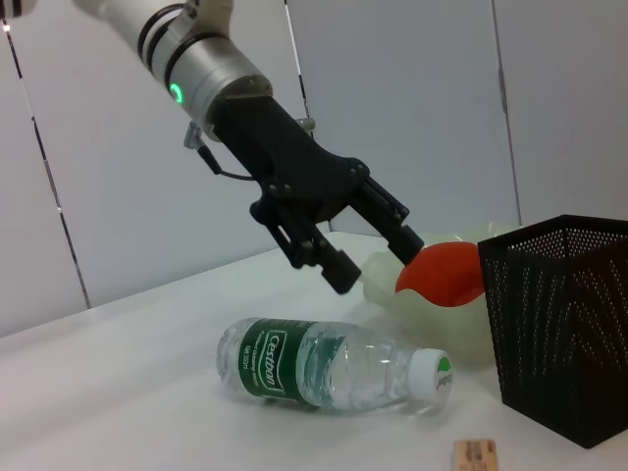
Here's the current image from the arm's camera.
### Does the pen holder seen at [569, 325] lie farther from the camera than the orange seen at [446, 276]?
no

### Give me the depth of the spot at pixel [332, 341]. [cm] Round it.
about 38 cm

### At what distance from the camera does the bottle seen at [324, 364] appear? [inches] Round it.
about 15 in

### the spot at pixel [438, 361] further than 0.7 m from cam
no

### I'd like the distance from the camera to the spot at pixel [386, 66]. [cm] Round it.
about 79 cm

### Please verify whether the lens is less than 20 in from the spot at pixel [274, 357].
yes

